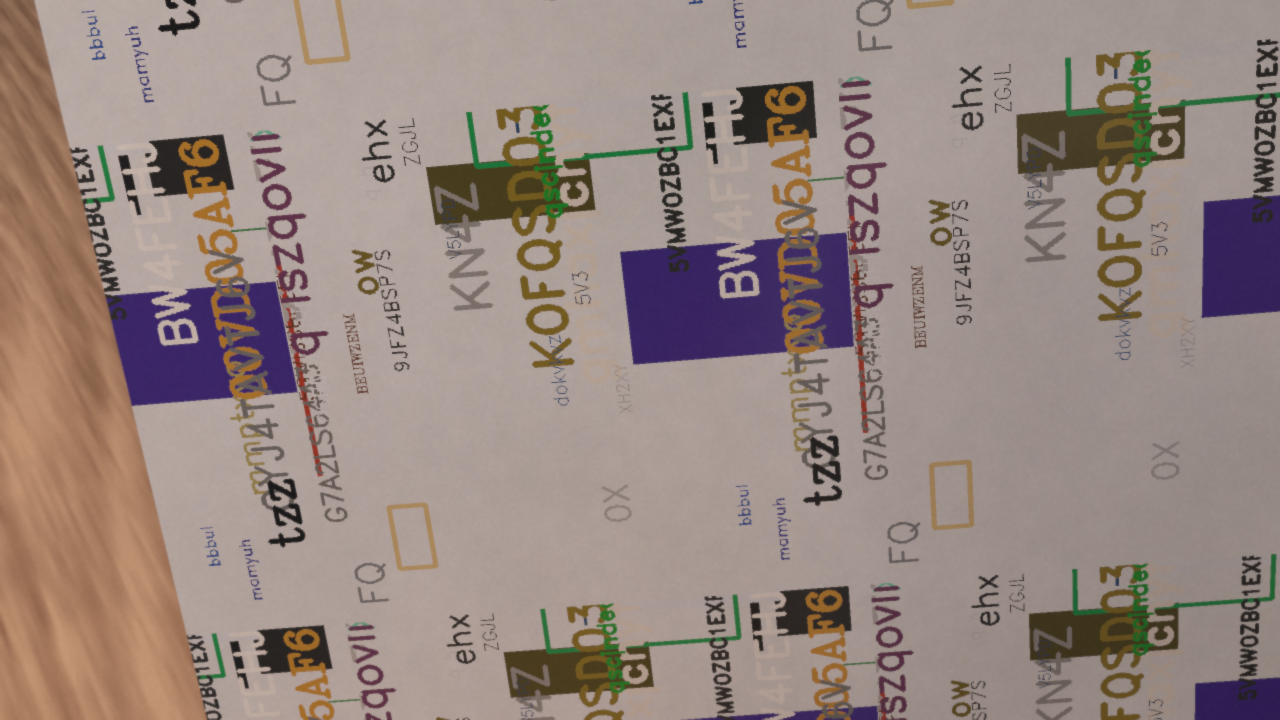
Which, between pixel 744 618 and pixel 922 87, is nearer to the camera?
pixel 922 87

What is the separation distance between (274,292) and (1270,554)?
0.172m

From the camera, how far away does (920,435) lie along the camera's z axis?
349mm

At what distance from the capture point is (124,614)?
0.624 m

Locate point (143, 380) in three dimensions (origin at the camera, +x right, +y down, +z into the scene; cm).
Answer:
(-8.2, 0.3, 34.7)

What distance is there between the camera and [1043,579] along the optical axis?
14.20 inches

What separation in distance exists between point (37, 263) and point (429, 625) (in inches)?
21.94

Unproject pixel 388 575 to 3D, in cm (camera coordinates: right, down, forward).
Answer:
(-4.3, 3.7, 36.3)

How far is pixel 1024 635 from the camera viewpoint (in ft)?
1.201

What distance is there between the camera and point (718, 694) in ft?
1.224

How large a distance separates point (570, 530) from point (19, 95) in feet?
2.629

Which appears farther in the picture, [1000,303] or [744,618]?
[744,618]

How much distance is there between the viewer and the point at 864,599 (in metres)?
0.363

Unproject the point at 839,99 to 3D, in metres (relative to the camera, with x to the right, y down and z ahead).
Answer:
(0.031, -0.040, 0.323)

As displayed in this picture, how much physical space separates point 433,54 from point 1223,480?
14.8 centimetres

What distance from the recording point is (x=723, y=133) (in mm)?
325

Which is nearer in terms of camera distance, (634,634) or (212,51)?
(212,51)

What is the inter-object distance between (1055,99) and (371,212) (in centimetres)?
10.8

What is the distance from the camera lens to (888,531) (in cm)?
35.7

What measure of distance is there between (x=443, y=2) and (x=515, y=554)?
9.8 cm

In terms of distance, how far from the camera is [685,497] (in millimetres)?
355
